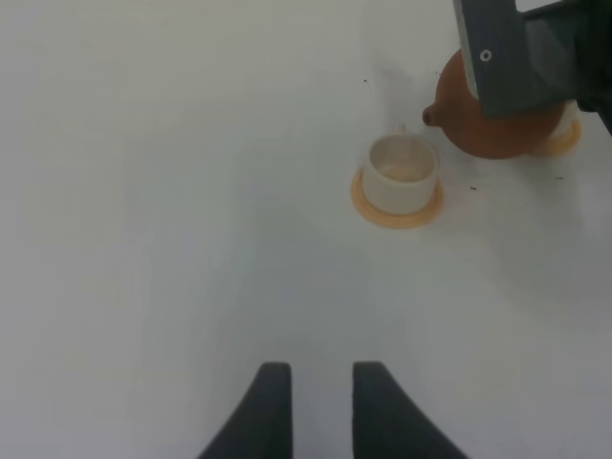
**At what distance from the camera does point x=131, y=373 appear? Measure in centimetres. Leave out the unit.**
33.4

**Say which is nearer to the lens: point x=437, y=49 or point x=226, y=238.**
point x=226, y=238

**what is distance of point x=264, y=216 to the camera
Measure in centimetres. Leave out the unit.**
39.6

